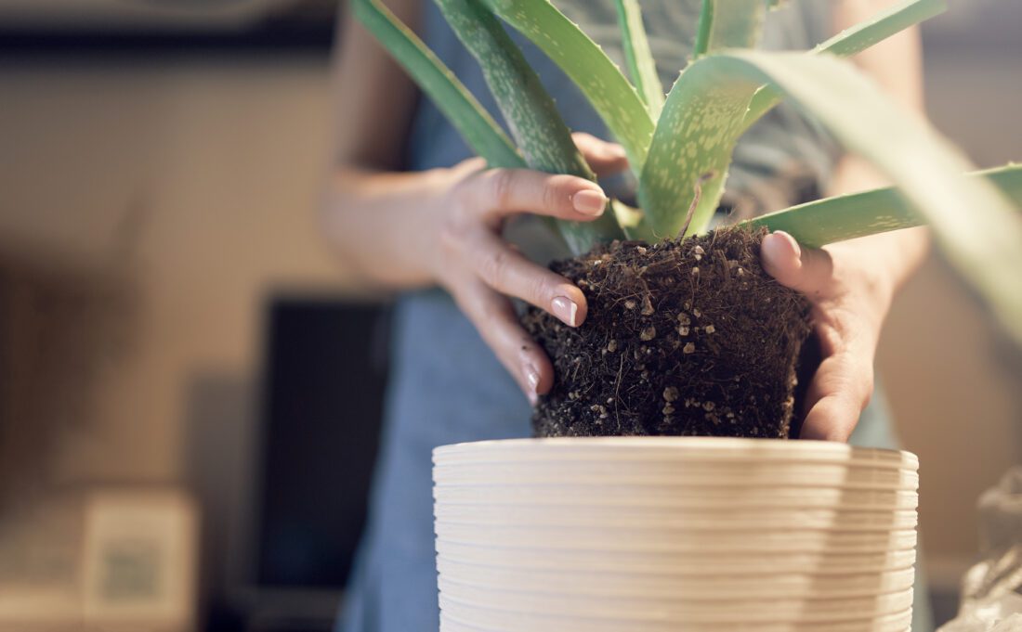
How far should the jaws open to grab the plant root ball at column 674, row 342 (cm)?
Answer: approximately 11.5 centimetres
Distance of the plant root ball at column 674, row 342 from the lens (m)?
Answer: approximately 0.614 metres
